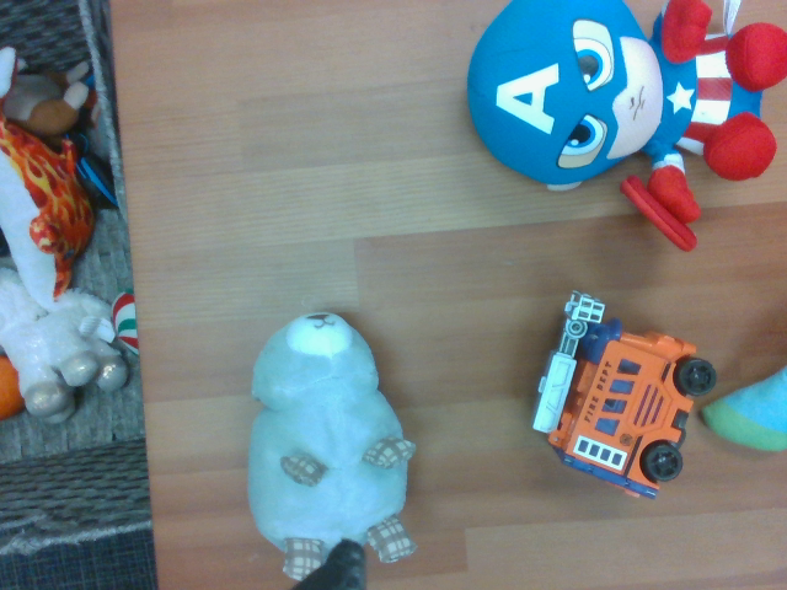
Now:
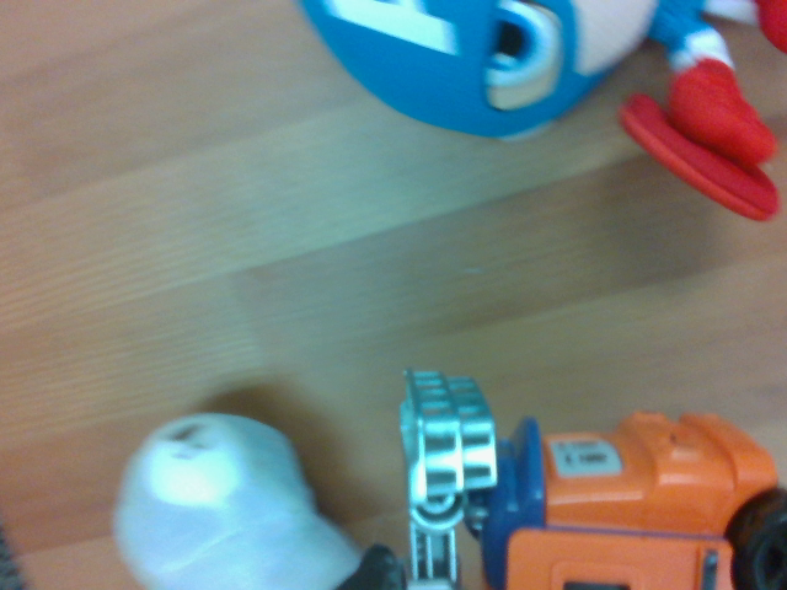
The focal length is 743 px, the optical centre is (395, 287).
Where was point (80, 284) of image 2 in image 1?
[253, 230]
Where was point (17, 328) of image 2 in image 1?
[205, 251]
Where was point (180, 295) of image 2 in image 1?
[315, 247]
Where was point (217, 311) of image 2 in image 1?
[336, 261]
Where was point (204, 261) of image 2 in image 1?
[335, 228]
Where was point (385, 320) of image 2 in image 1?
[439, 284]
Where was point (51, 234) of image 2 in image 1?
[242, 196]
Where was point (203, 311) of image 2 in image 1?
[327, 260]
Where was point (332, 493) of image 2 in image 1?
[386, 389]
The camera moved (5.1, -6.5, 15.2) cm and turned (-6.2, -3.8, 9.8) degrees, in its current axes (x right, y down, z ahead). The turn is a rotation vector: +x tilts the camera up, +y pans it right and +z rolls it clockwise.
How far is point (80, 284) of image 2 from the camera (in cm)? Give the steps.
Match in image 1: (253, 230)
Lens distortion: small
With the camera's turn undone = (253, 230) rotated by (6.2, 3.8, -9.8) degrees = (287, 171)
Parallax in x = 287 − 80 = 207 px
Pixels from centre = 287 − 395 = -108 px
Depth = (focal length × move right − pixels from centre × move ahead) ÷ parallax = (743 × 5.1 − (-108) × 15.2) ÷ 207 = (3789.3 − (-1641.6)) ÷ 207 = 5430.9 ÷ 207 = 26.2 cm
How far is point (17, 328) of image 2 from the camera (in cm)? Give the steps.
Match in image 1: (205, 251)
Lens distortion: small
With the camera's turn undone = (205, 251) rotated by (6.2, 3.8, -9.8) degrees = (245, 200)
Parallax in x = 245 − 17 = 228 px
Pixels from centre = 245 − 395 = -150 px
Depth = (focal length × move right − pixels from centre × move ahead) ÷ parallax = (743 × 5.1 − (-150) × 15.2) ÷ 228 = (3789.3 − (-2280)) ÷ 228 = 6069.3 ÷ 228 = 26.6 cm
